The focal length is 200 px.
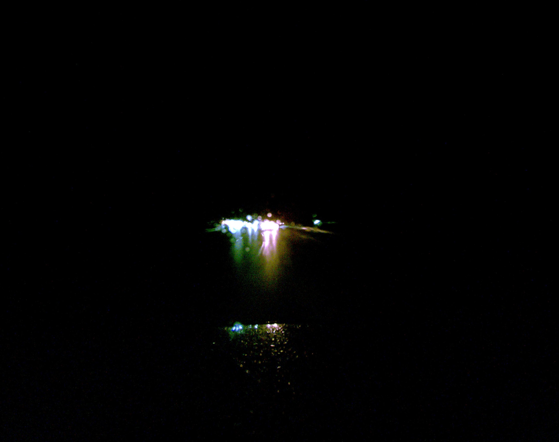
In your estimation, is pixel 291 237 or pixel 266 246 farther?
pixel 291 237

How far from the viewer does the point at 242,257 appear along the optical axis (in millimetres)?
9236

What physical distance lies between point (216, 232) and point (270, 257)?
22.9 metres

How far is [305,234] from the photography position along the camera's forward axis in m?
20.0

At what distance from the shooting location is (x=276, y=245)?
13106 mm

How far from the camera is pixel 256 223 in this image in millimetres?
55223

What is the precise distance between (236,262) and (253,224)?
153 feet

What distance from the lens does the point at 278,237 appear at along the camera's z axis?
62.7ft

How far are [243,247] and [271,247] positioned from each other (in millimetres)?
1987

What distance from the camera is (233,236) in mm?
23045

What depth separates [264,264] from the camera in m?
7.57

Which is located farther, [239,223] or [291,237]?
[239,223]

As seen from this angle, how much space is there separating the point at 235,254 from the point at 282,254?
2.68 meters

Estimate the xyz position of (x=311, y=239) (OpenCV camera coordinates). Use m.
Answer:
(2.57, 1.30, 16.19)

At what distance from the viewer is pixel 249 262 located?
8.12m

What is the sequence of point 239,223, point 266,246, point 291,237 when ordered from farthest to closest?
point 239,223 → point 291,237 → point 266,246

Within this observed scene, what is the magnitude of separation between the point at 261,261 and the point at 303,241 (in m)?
6.69

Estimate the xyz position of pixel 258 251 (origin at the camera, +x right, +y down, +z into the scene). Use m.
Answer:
(-1.27, 1.57, 10.98)

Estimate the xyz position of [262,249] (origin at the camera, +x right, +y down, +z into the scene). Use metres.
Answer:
(-1.06, 1.56, 11.61)

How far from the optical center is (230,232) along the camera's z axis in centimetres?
3099

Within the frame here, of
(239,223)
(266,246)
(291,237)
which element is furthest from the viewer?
(239,223)

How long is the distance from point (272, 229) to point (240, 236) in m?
11.5
